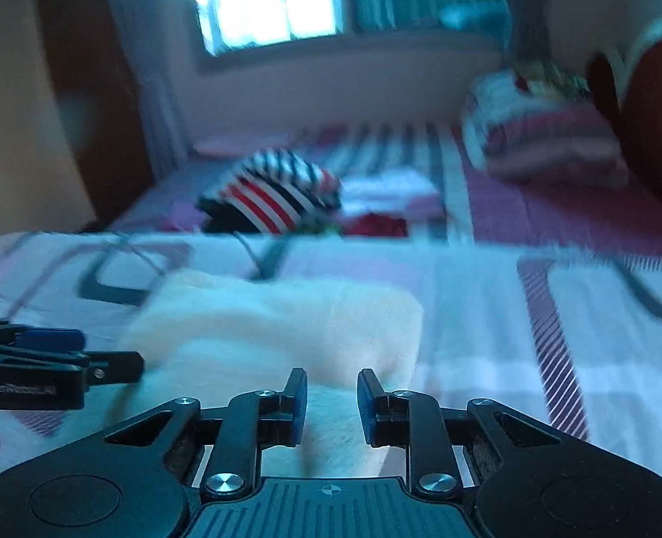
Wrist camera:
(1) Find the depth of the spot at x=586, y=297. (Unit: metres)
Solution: 0.23 m.
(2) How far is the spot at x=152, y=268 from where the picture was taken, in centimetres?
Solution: 34 cm.
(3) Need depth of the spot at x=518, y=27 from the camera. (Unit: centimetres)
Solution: 115 cm.
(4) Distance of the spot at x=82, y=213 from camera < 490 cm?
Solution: Yep.
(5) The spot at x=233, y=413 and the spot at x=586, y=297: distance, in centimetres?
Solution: 27 cm.
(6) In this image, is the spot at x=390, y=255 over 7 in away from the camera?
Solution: Yep.
